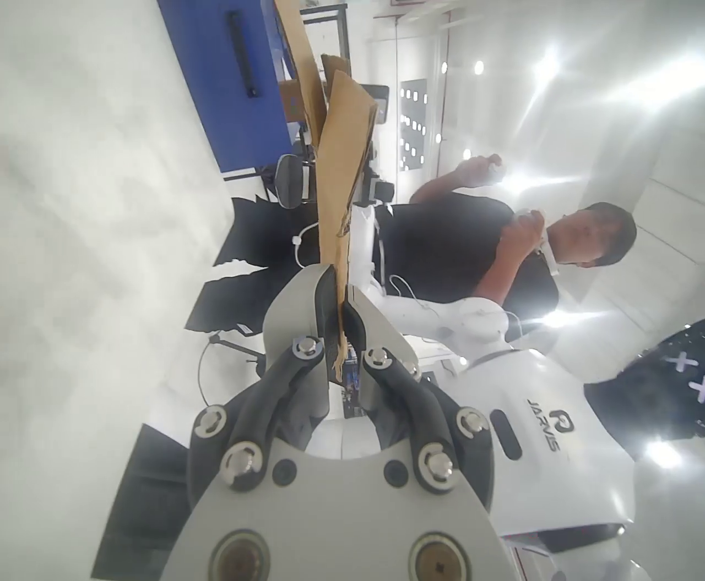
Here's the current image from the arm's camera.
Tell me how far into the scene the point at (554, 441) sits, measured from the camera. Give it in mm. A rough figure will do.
roughly 333 mm
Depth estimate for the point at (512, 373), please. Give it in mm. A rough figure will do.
roughly 428 mm
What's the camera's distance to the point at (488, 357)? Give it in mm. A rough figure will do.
roughly 498 mm
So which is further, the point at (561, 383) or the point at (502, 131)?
the point at (502, 131)
